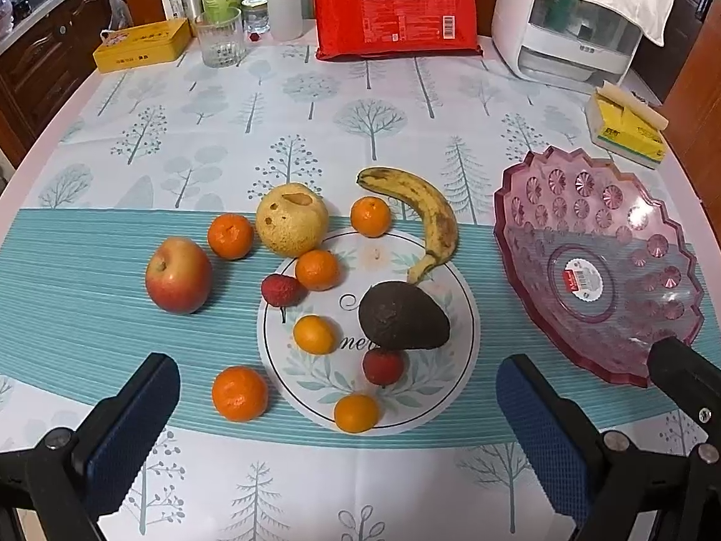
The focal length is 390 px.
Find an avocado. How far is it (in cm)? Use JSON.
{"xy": [397, 315], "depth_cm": 29.5}
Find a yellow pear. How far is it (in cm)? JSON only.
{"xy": [293, 216], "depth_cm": 32.9}
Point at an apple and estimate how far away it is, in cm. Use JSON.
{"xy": [178, 272], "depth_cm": 30.9}
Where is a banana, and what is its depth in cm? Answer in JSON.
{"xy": [390, 182], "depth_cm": 40.3}
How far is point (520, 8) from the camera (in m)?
0.47
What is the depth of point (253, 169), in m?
0.45
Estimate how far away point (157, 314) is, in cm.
34.4
